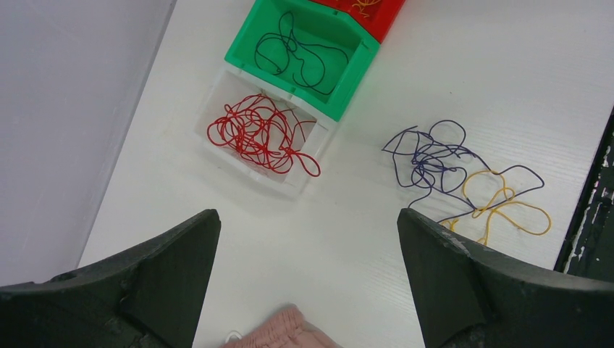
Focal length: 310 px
> Which vertical direction in the frame gets the red bin at pixel column 371, row 16 over to the pink cloth at pixel column 282, row 333?
Options: down | up
down
> Toward the pink cloth at pixel column 282, row 333, does the green plastic bin at pixel column 325, row 27 need to move up or down in the image?
Options: up | down
down
> On which side of the gripper's jaws does the green plastic bin at pixel column 325, row 27 appear in the photo, left or right?
Options: right | left
right
> Would you say the red bin at pixel column 371, row 16 sits to the left of the claw?
Options: No | Yes
No
> Judging by the picture, is the pink cloth at pixel column 282, row 333 right of the gripper or left of it?
Options: right | left
left
